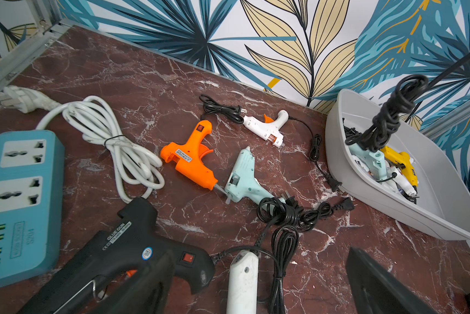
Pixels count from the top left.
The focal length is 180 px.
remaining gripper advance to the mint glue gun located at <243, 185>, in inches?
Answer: 7.9 in
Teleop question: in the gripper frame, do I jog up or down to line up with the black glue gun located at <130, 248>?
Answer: down
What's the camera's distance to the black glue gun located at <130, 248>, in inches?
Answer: 8.2 in
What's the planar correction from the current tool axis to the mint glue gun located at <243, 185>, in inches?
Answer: 1.2 in to the left, then 4.2 in down
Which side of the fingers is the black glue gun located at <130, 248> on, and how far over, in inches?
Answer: 5.8 in to the left
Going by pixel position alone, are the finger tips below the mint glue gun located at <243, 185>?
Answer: yes
